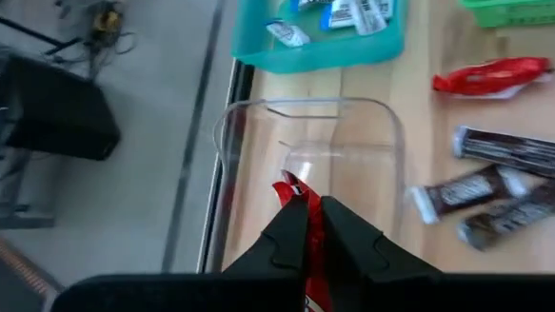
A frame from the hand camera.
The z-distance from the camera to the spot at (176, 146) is 181.2 cm.
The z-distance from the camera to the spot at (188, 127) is 178.3 cm.
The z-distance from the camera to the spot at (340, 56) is 31.6 cm.
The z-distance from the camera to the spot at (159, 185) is 183.6 cm.
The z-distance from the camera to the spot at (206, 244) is 38.8 cm.
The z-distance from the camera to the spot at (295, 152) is 35.7 cm.
